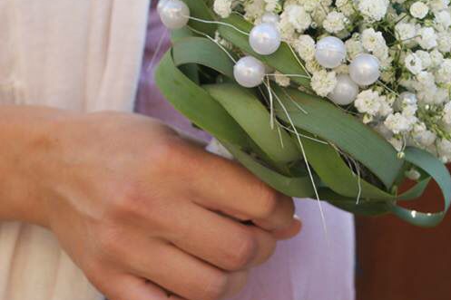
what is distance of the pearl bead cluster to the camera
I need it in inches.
It's roughly 26.1 inches from the lens.
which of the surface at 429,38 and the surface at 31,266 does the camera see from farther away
The surface at 31,266 is more distant.
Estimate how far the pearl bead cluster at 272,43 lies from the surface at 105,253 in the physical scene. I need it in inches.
About 5.9 inches apart.
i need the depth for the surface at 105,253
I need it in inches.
Close to 28.6 inches.
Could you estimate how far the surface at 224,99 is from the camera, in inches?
The camera is 27.0 inches from the surface at 224,99.
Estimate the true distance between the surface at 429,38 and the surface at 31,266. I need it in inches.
10.5 inches
